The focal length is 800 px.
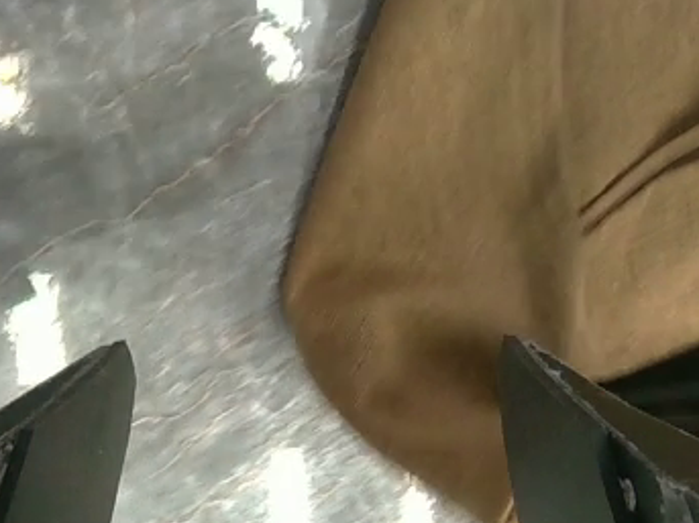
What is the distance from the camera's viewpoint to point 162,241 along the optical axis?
0.588 ft

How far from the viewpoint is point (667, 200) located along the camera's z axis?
0.31 meters

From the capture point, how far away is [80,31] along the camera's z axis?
15.5cm

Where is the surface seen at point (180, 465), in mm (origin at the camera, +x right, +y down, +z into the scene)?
(-43, 52, 201)

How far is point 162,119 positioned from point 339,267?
0.06 meters

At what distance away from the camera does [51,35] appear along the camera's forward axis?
5.95 inches

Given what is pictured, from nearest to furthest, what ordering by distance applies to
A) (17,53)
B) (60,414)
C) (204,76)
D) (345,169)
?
(60,414) < (17,53) < (204,76) < (345,169)

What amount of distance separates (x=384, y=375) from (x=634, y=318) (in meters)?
0.14

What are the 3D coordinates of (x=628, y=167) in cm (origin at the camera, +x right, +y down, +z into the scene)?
(10.1, -3.4, 29.3)

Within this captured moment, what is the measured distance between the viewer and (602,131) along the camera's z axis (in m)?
0.28

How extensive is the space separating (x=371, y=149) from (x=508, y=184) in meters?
0.06

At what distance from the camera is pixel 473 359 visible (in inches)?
9.40

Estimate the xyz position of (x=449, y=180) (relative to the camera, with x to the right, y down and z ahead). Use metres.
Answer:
(0.028, -0.023, 0.227)

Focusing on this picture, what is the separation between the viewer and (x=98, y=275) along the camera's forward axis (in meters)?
0.17

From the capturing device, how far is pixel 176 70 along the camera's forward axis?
17.0 centimetres

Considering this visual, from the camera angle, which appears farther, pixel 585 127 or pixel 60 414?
pixel 585 127

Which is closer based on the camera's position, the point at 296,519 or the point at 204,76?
the point at 204,76

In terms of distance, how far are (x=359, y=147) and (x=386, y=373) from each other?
2.44 inches

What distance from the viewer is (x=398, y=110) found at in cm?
20.6

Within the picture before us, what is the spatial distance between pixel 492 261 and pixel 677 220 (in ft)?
0.34

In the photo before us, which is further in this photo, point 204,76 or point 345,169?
point 345,169

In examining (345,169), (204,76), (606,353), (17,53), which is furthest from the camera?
(606,353)

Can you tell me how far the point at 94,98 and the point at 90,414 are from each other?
0.228 feet
